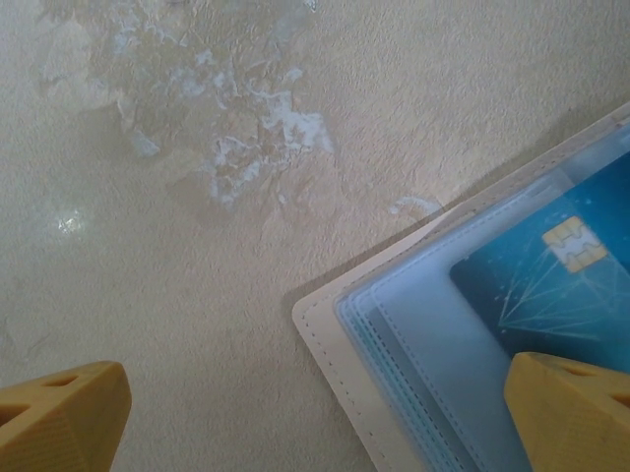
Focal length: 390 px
How far forward of the tool tip is the blue card at [547, 285], along the tool axis?
0.8 centimeters
How far do the fingertips need to slide left or right to match up with the blue card at [547, 285]?
right by 5.6 centimeters
Up or down, going by the wrist camera, to point the end effector at the blue card at [547, 285]?
up
